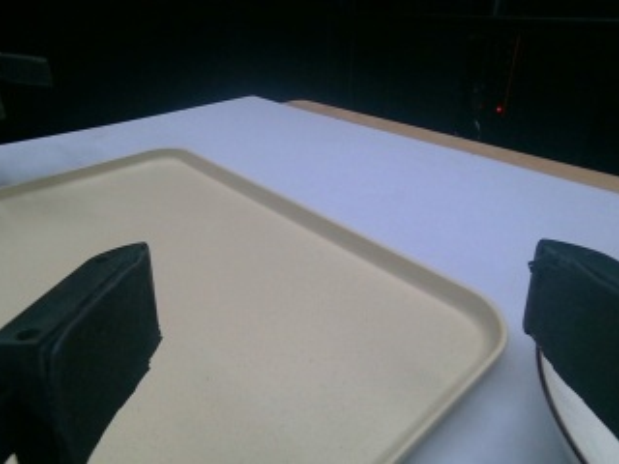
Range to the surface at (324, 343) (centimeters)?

It's 21.0 cm away.

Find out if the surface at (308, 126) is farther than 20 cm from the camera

yes

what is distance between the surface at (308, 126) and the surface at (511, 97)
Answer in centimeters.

The distance is about 155.1 cm.

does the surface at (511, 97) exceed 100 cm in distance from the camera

yes

